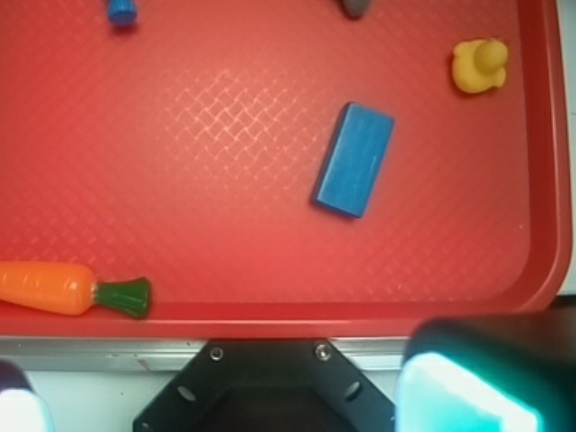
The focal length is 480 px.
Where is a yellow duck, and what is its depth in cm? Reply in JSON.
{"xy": [480, 60], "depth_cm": 27.4}
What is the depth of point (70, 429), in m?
0.283
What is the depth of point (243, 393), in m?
0.260
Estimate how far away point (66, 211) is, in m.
0.285
